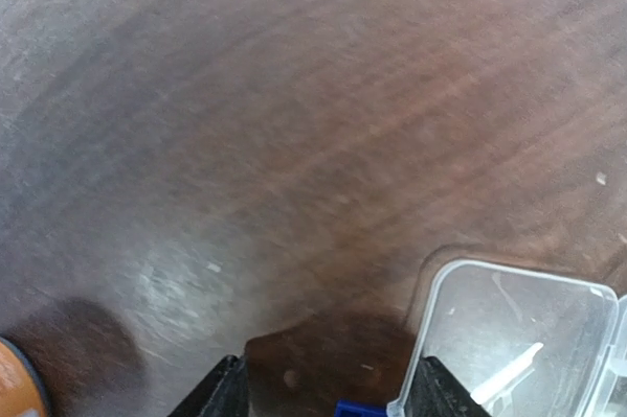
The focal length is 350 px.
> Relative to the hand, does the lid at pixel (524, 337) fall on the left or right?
right
